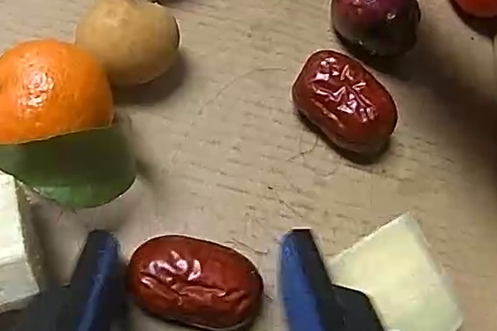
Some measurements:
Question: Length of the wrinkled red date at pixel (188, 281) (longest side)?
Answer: Judging from the image, the wrinkled red date at pixel (188, 281) is about 1.2 in long.

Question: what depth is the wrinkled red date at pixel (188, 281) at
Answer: The distance between the camera and the wrinkled red date at pixel (188, 281) comes out to 4.5 in.

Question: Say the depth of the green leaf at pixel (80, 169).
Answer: Looking through the camera, the green leaf at pixel (80, 169) is about 4.6 in away.

